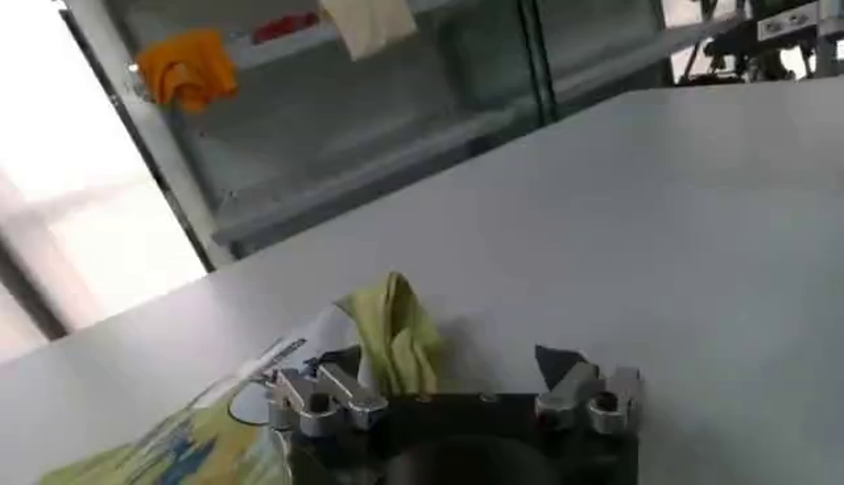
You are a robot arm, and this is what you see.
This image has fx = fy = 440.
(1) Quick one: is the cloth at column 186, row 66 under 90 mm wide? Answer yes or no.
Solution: No
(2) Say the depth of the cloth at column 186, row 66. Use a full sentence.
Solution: The estimated depth of the cloth at column 186, row 66 from the camera is 955 mm.
